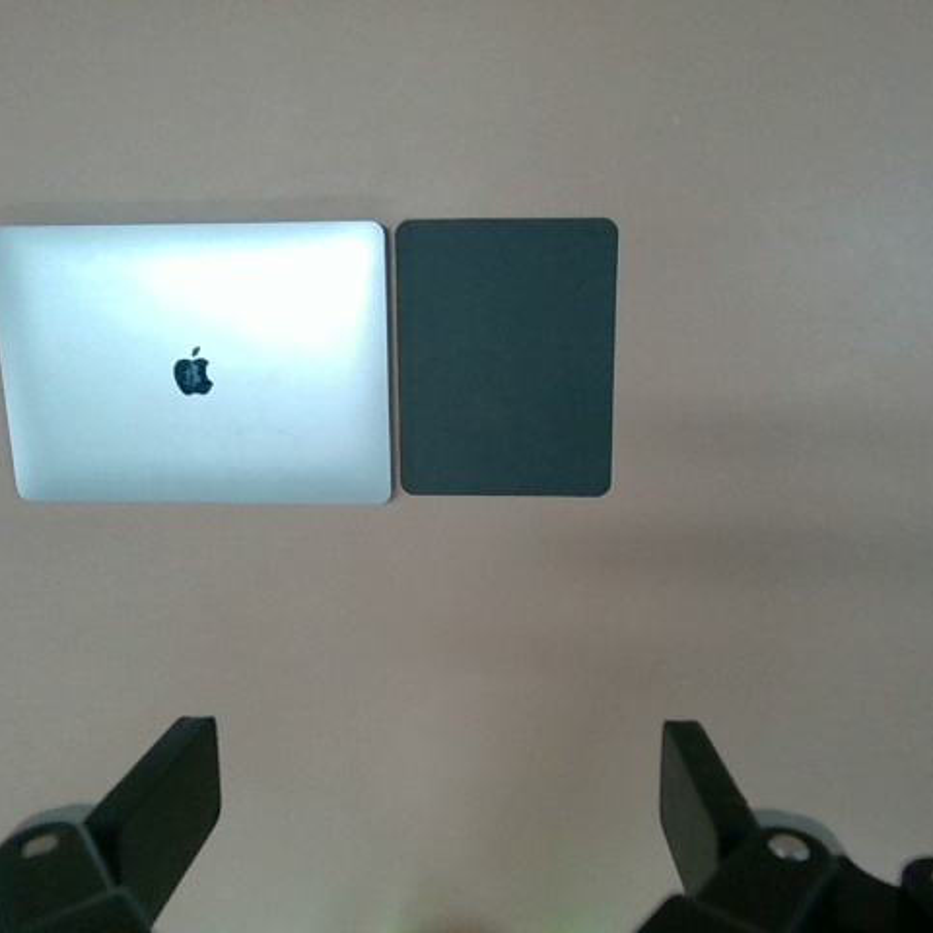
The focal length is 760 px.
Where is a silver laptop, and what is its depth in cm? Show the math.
Pixel: (189, 360)
Edge pixels: (2, 367), (387, 361)
Span in pixels = sqrt((387 - 2)**2 + (367 - 361)**2) = 385 px
True span ~ 30.5 cm
Depth = focal length * true span / span in pixels = 760 * 30.5 / 385 = 60.2 cm
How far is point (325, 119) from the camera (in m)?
0.543
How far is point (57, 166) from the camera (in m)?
0.556
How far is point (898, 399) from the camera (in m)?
0.567
